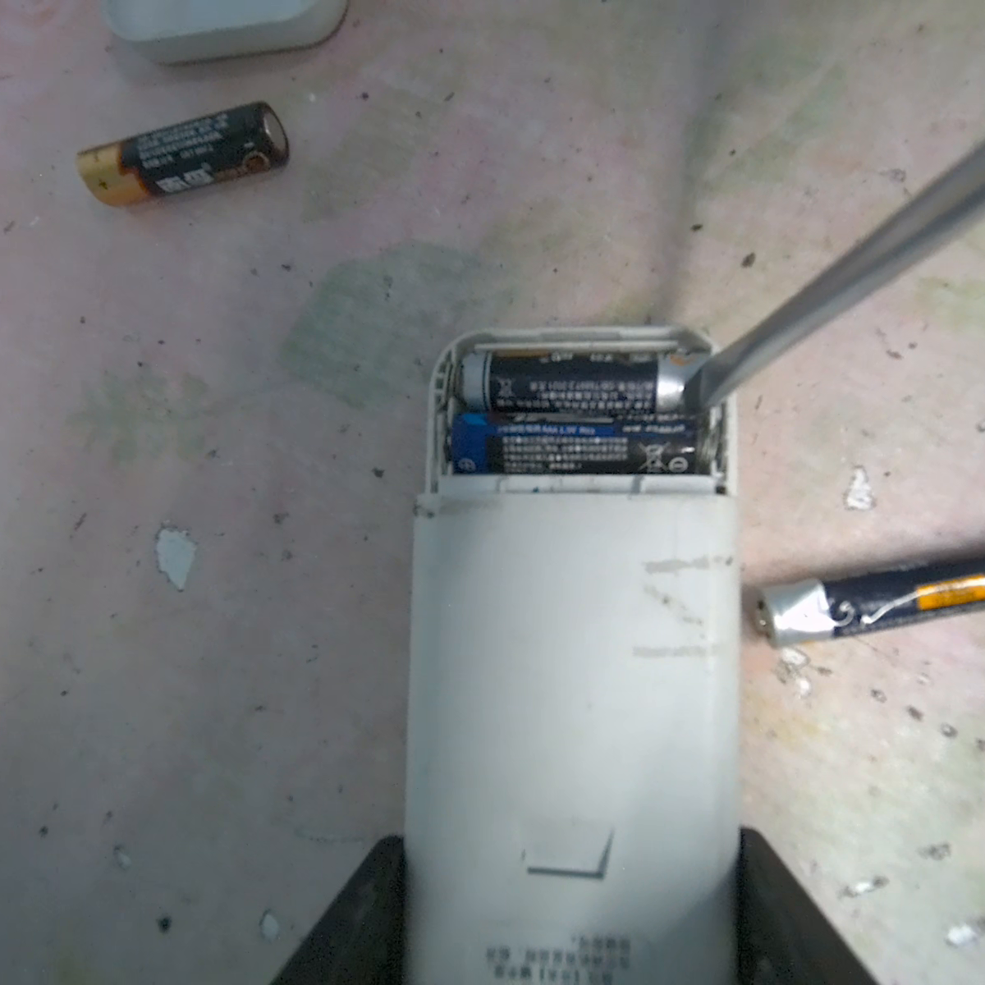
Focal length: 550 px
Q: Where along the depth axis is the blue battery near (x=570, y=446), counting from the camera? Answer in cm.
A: Approximately 9.3 cm.
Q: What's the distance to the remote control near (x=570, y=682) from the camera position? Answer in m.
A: Approximately 0.084 m.
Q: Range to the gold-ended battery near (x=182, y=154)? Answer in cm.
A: Approximately 11.5 cm.
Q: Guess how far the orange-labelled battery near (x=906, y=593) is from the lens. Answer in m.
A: Approximately 0.088 m.
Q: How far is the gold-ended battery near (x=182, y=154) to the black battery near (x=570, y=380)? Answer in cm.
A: Approximately 9.7 cm.
